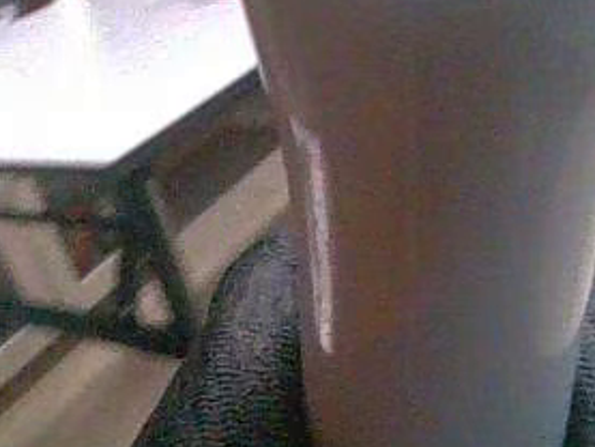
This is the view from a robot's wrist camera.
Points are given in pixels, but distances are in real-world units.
the spot at pixel (x=301, y=402) ↔ the spot at pixel (x=183, y=377) distance:
1.1 centimetres
depth of the spot at pixel (x=359, y=413):
5.8 centimetres
the spot at pixel (x=183, y=377) depth estimate:
7.2 centimetres
the spot at pixel (x=553, y=379) depth from viewpoint:
5.8 centimetres
measured depth of the spot at pixel (x=342, y=415):
5.9 centimetres
the spot at pixel (x=301, y=402) observed depth:
6.6 centimetres
dist the spot at pixel (x=359, y=413) to the spot at pixel (x=553, y=379):
1.3 centimetres
